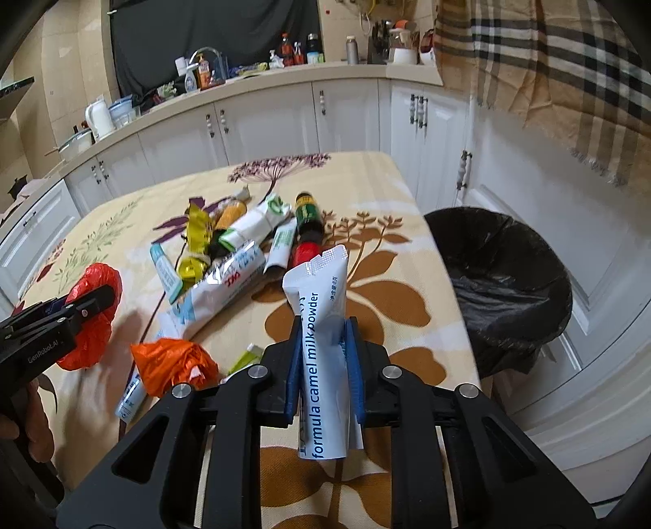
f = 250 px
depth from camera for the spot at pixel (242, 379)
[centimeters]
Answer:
~7 centimeters
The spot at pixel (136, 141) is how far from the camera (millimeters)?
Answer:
~869 millimeters
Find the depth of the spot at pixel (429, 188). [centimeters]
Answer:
~83 centimeters
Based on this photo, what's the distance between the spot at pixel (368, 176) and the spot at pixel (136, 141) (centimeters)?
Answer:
~125 centimeters
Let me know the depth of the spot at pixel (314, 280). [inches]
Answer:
~5 inches
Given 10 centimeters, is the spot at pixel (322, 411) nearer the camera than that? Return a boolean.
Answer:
True
